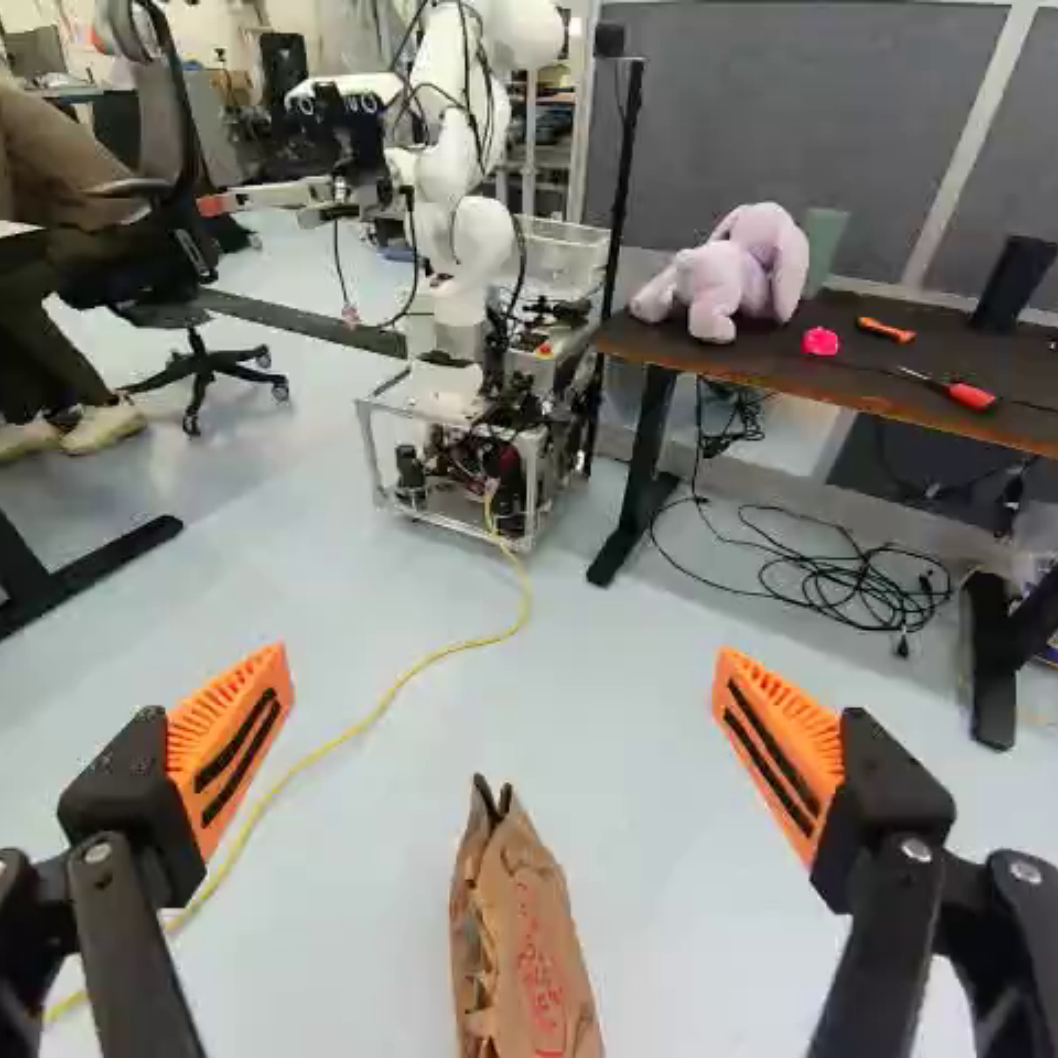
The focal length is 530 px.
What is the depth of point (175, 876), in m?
0.116
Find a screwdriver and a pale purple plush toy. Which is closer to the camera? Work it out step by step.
Screwdriver: at (964, 395), depth ~ 80.0 cm
Pale purple plush toy: at (750, 265), depth ~ 98.5 cm
Comparison: 80.0 < 98.5
Closer to the camera: screwdriver
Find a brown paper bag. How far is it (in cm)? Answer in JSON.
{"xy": [523, 1001], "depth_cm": 56.5}
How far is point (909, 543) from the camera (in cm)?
150.6
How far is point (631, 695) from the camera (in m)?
1.153
